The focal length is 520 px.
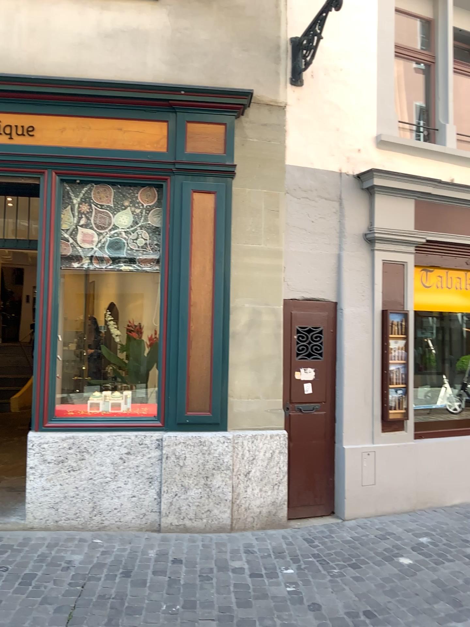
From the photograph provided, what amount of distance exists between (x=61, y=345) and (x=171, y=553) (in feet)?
6.40

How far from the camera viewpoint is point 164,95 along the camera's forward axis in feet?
13.8

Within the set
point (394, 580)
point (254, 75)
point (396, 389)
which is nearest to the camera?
point (394, 580)

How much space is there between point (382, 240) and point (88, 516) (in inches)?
136

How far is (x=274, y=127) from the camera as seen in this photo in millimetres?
4586

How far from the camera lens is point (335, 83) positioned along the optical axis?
4.82 meters

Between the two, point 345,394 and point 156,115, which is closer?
point 156,115

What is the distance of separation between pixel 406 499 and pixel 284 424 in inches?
56.4

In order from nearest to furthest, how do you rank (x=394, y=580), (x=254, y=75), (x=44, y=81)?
(x=394, y=580) < (x=44, y=81) < (x=254, y=75)

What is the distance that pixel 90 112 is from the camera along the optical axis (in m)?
4.24

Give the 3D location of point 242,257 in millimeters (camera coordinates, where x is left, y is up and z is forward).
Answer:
(-54, 461, 4422)

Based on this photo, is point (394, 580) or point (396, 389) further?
point (396, 389)

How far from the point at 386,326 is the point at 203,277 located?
180 centimetres

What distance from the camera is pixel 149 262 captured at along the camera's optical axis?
4430 mm

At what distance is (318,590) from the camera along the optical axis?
330cm

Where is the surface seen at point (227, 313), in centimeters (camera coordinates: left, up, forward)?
(7, -2, 436)

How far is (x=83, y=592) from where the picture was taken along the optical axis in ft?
10.4

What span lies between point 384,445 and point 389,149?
8.99 ft

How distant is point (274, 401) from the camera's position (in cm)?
441

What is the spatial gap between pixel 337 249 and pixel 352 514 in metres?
2.34

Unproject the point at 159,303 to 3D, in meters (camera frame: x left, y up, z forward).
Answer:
(0.64, 0.07, 4.34)

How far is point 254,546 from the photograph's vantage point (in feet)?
12.8

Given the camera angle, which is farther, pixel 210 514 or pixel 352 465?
pixel 352 465
